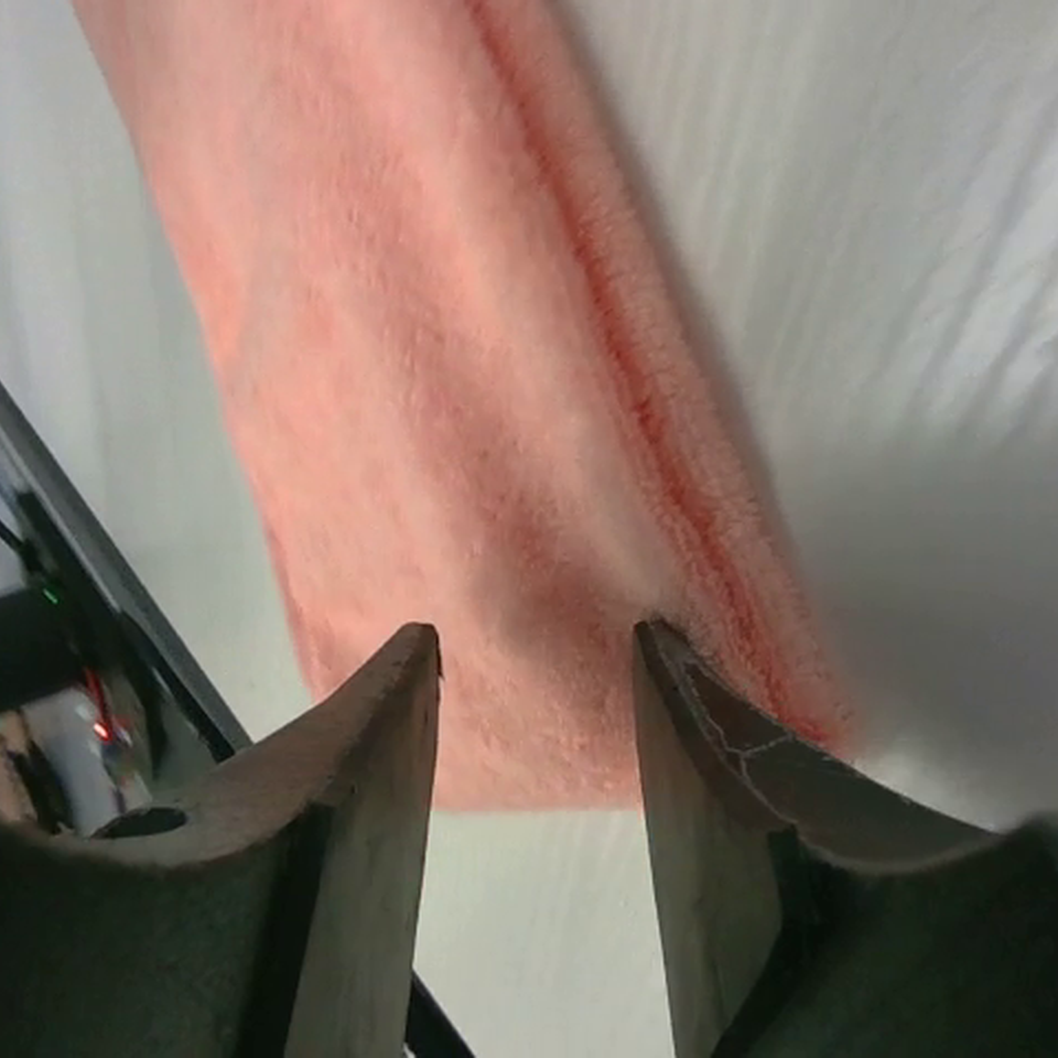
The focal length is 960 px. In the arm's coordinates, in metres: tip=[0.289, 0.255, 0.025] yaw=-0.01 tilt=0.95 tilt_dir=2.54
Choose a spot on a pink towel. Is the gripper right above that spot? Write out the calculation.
Pink towel: pixel (492, 463)
Spot straight below the gripper: (612, 605)
Error right in the image: about -0.030 m
Error up in the image: about 0.018 m
Image right, in the arm's axes = (cos(yaw), sin(yaw)) = (cos(-0.01), sin(-0.01)) = (1.000, -0.010)
Image up, in the arm's axes = (-sin(yaw), cos(yaw)) = (0.010, 1.000)
Move = error right * image right + error up * image up = -0.030 * (1.000, -0.010) + 0.018 * (0.010, 1.000) = (-0.030, 0.018) m
Target = tip + move = (0.289, 0.255) + (-0.030, 0.018) = (0.259, 0.273) m
Distance to move = sqrt((-0.030)^2 + 0.018^2) = 0.035 m
Lined up (within 0.02 m)? 0.035 >= 0.02, so no
